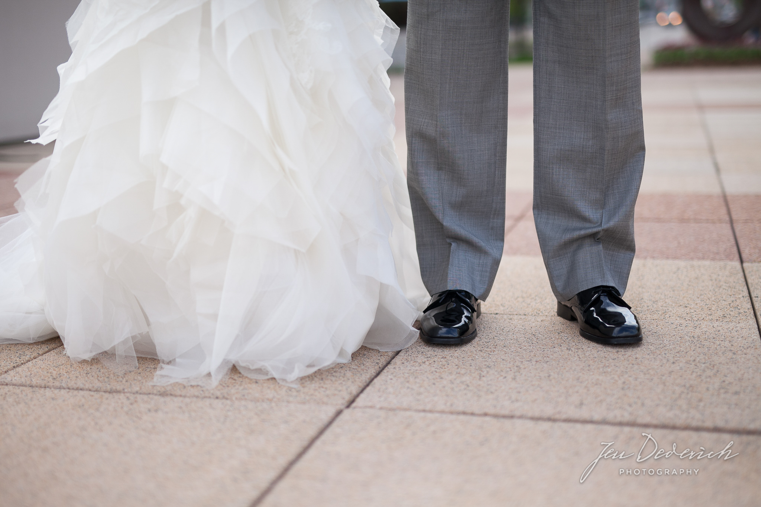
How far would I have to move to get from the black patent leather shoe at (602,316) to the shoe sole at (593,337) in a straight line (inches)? ~1.8 in
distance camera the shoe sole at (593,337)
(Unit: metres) 1.965 m or so.
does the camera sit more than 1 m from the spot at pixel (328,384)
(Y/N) Y
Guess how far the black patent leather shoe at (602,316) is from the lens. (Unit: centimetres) 195.9 cm, roughly.
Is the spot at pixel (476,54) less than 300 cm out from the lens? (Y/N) Y
